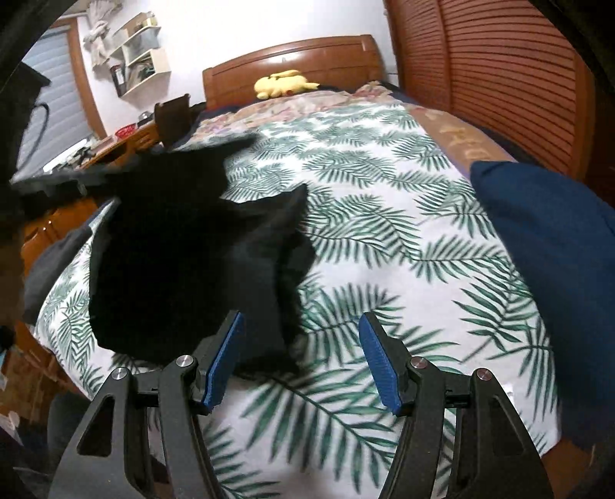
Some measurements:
[request] Is the camera more than 0.51 m away from the bedspread at pixel 384,230?
Options: Yes | No
[reply] No
[request] Is the camera more than 0.1 m away from point 202,352?
Options: Yes | No
[reply] No
[request] Is the camera more than 0.6 m away from the desk at pixel 145,138?
Options: No | Yes
[reply] Yes
[request] Is the camera more than 3 m away from the yellow plush toy at pixel 285,83?
Options: Yes | No
[reply] No
[request] Is the camera more than 0.6 m away from point 382,159?
Options: Yes | No
[reply] No
[request] Is the camera more than 3 m away from point 160,129?
Options: No | Yes
[reply] No
[request] what depth is point 426,362 at
Options: 0.107 m | 0.071 m | 0.031 m | 0.047 m
[reply] 0.071 m
[request] Quick one: point 440,280 or point 379,108, which is farther out from the camera?
Options: point 440,280 | point 379,108
[reply] point 379,108
